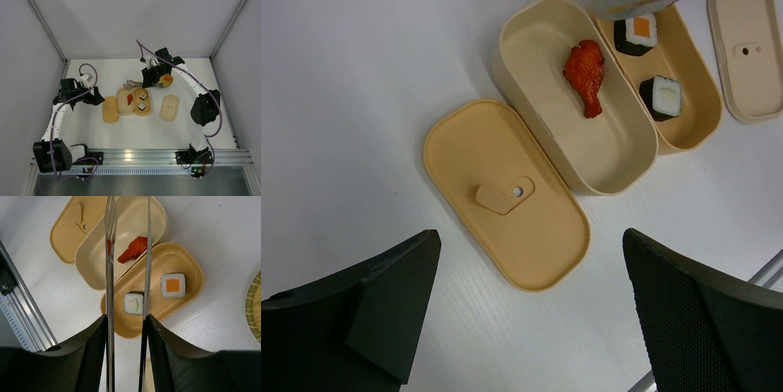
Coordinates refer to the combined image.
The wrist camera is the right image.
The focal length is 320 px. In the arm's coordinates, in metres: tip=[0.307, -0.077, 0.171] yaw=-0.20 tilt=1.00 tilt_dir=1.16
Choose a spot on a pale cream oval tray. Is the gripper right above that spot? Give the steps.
Pale cream oval tray: at (616, 143)
Going straight down, the gripper lands at: (478, 232)
Offset right in the picture ≈ 0.149 m
Offset up in the picture ≈ 0.096 m
Picture right, in the arm's axes = (cos(yaw), sin(yaw)) = (cos(-0.20), sin(-0.20)) = (0.980, -0.199)
Picture up, in the arm's axes = (-sin(yaw), cos(yaw)) = (0.199, 0.980)
Move = offset right × picture right + offset up × picture up = 0.149 × (0.980, -0.199) + 0.096 × (0.199, 0.980) = (0.165, 0.064) m
Target = tip + move = (0.307, -0.077) + (0.165, 0.064) = (0.472, -0.013) m
Length of the move = √(0.165² + 0.064²) = 0.177 m
Lined up (within 0.02 m)? 0.177 ≥ 0.02, so no
